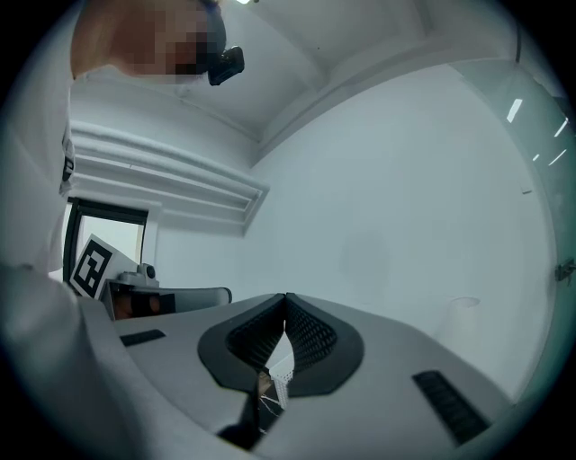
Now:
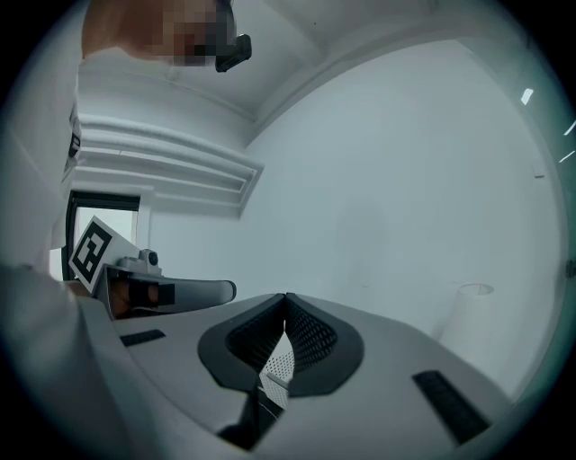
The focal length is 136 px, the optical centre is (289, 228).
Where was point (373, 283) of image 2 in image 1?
[374, 299]
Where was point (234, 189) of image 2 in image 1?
[239, 207]
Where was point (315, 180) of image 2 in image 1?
[319, 203]
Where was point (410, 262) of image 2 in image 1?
[408, 279]
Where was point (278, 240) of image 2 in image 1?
[284, 259]
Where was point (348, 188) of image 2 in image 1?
[351, 212]
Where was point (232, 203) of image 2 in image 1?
[237, 221]
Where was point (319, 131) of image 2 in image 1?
[323, 157]
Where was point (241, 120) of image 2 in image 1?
[246, 140]
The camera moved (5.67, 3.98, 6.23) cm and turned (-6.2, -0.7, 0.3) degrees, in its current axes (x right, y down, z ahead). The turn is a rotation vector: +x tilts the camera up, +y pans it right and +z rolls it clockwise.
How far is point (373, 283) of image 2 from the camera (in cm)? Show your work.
Match in image 1: (374, 299)
Lens distortion: too large to triangulate
Depth ≈ 59.0 cm
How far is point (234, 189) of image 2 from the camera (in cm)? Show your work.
Match in image 1: (239, 207)
Lens distortion: small
Without the rotation = (239, 207) rotated by (6.2, 0.7, -0.3) degrees = (240, 192)
Disparity in x = 240 - 234 = 6 px, too small to triangulate
Depth ≈ 152.4 cm
